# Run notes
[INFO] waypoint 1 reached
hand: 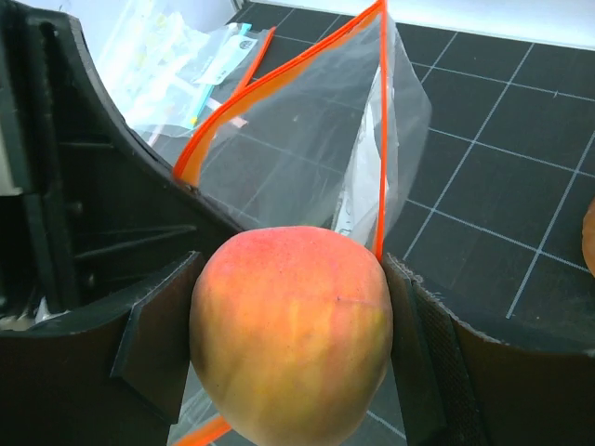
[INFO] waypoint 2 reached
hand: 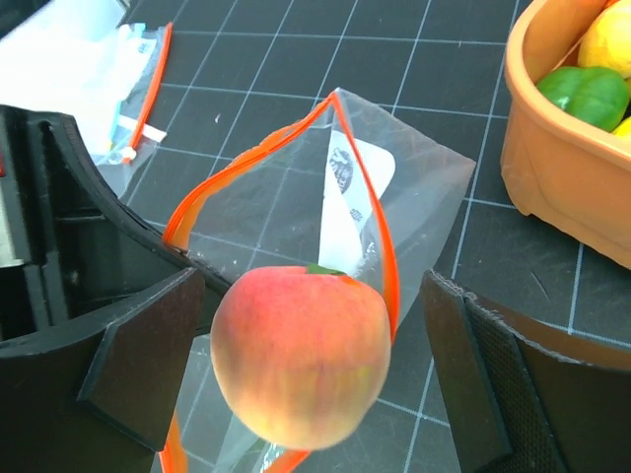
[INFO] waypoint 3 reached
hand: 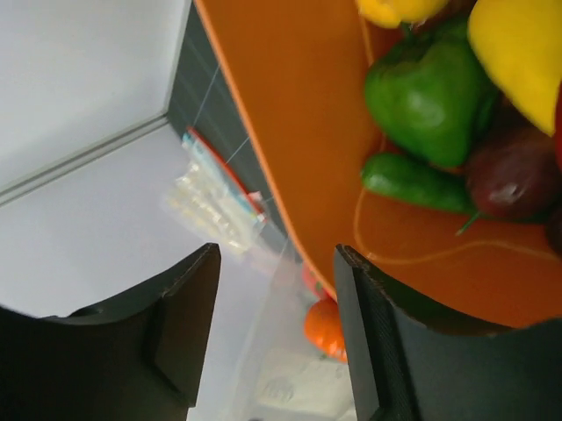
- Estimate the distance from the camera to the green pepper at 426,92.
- The camera is 19.1 cm from the green pepper at 426,92.
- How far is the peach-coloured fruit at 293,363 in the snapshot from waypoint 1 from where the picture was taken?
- Close to 9.9 cm.
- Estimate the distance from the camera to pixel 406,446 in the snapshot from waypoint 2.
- 33.2 cm.
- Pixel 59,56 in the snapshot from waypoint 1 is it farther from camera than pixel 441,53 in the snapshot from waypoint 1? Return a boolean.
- False
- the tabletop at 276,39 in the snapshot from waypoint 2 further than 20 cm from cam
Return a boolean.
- True
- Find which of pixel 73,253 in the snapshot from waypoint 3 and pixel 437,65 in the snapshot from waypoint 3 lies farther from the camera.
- My answer is pixel 73,253 in the snapshot from waypoint 3.
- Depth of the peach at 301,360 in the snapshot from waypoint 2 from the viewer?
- Depth: 13.2 cm.
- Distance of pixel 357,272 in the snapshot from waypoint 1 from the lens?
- It's about 11.4 cm away.
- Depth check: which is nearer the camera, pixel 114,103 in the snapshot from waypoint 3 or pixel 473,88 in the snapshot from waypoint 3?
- Looks like pixel 473,88 in the snapshot from waypoint 3.
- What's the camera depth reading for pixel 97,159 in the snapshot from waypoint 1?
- Somewhere near 12.1 cm.
